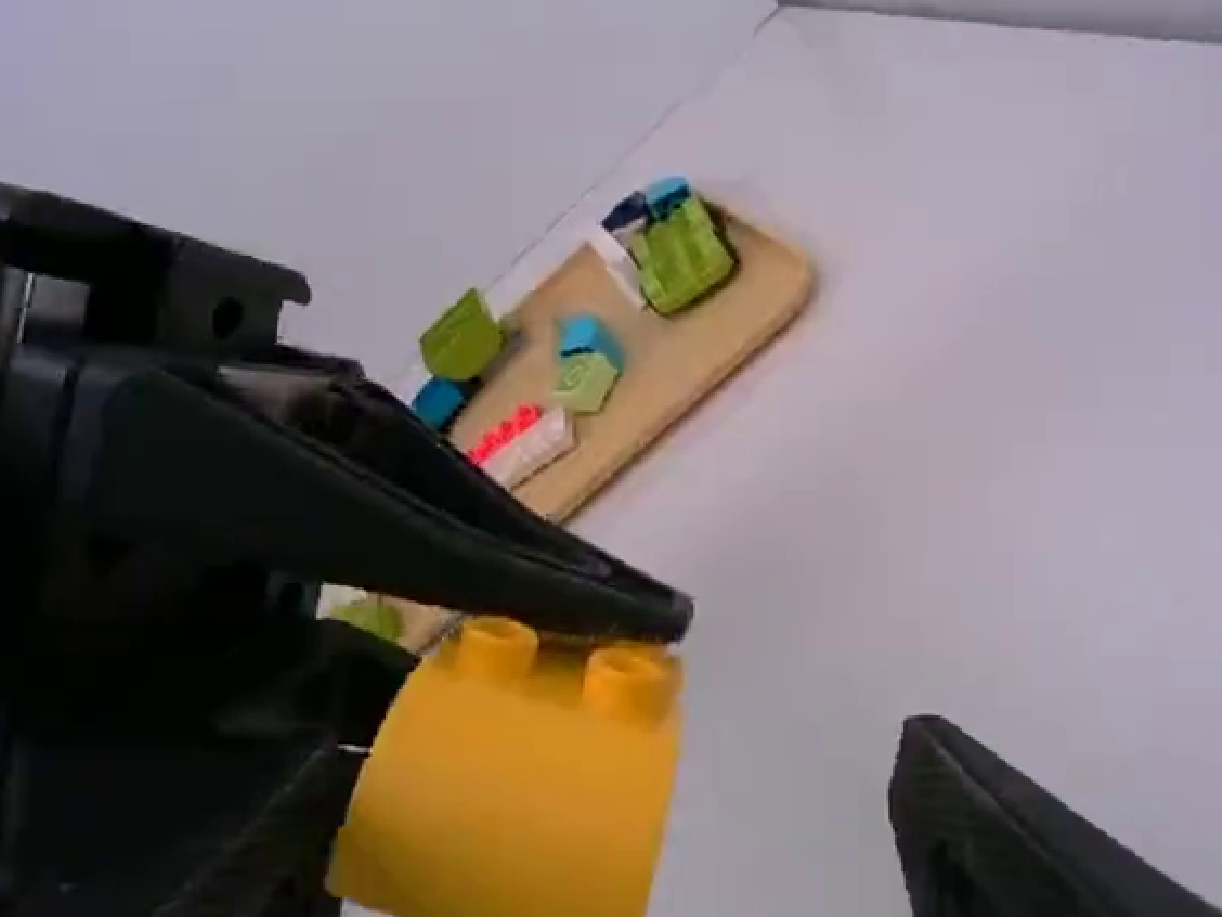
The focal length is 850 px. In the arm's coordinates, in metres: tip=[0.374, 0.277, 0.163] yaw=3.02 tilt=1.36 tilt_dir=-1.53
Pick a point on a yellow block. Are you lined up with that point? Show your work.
Yellow block: at (516, 777)
Spot straight below the gripper: (624, 768)
Error right in the picture ≈ -0.005 m
Error up in the picture ≈ -0.005 m
Picture right, in the arm's axes = (cos(yaw), sin(yaw)) = (cos(3.02), sin(3.02)) = (-0.993, 0.121)
Picture up, in the arm's axes = (-sin(yaw), cos(yaw)) = (-0.121, -0.993)
Move = error right × picture right + error up × picture up = -0.005 × (-0.993, 0.121) + (-0.005) × (-0.121, -0.993) = (0.006, 0.004) m
Target = tip + move = (0.374, 0.277) + (0.006, 0.004) = (0.380, 0.281) m
Length of the move = √(0.006² + 0.004²) = 0.007 m
Lined up (within 0.02 m)? 0.007 < 0.02, so yes
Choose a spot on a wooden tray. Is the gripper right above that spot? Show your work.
Wooden tray: at (685, 354)
Spot straight below the gripper: (624, 768)
Error right in the picture ≈ -0.090 m (measured in the arm's xy plane; from this camera angle, the point appears right of the landing spot)
Error up in the picture ≈ 0.378 m
Picture right, in the arm's axes = (cos(yaw), sin(yaw)) = (cos(3.02), sin(3.02)) = (-0.993, 0.121)
Picture up, in the arm's axes = (-sin(yaw), cos(yaw)) = (-0.121, -0.993)
Move = error right × picture right + error up × picture up = -0.090 × (-0.993, 0.121) + 0.378 × (-0.121, -0.993) = (0.044, -0.386) m
Target = tip + move = (0.374, 0.277) + (0.044, -0.386) = (0.418, -0.109) m
Length of the move = √(0.044² + (-0.386)²) = 0.388 m
Lined up (within 0.02 m)? 0.388 ≥ 0.02, so no
